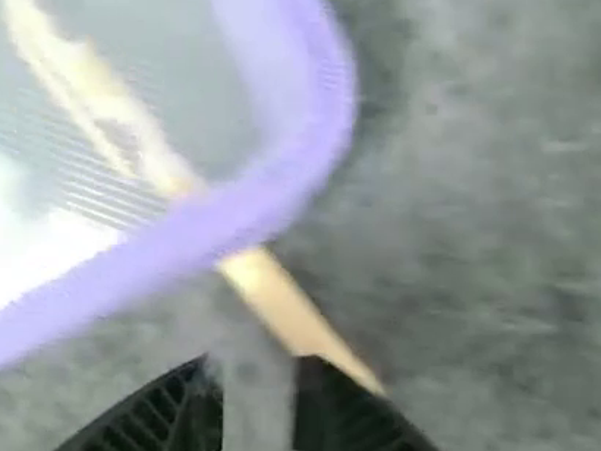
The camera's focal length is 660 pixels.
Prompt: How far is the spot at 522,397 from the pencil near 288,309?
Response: about 68mm

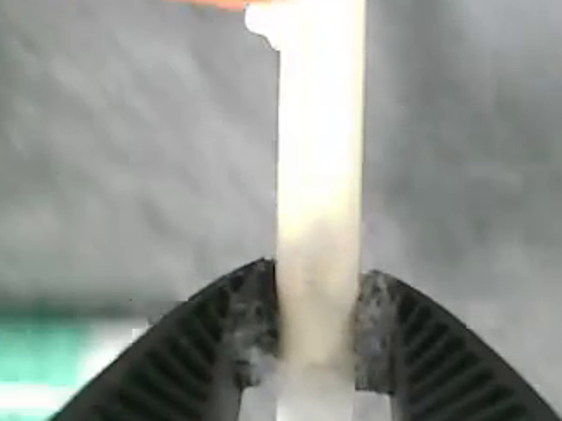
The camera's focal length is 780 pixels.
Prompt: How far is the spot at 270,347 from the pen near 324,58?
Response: about 44mm

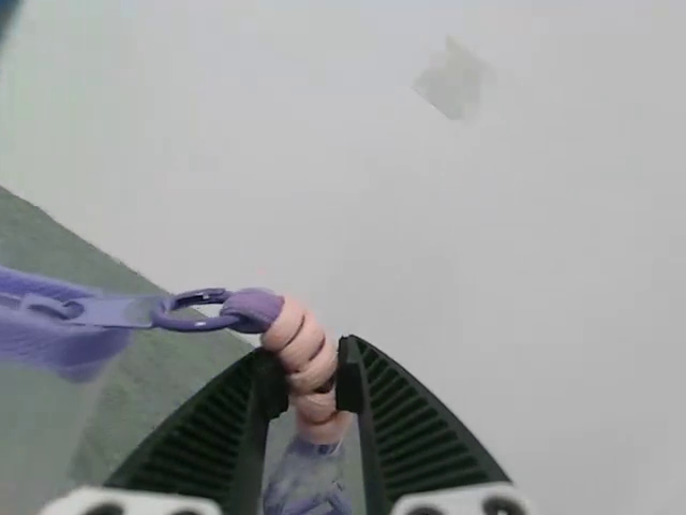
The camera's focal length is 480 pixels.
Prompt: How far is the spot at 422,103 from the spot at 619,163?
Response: about 212mm

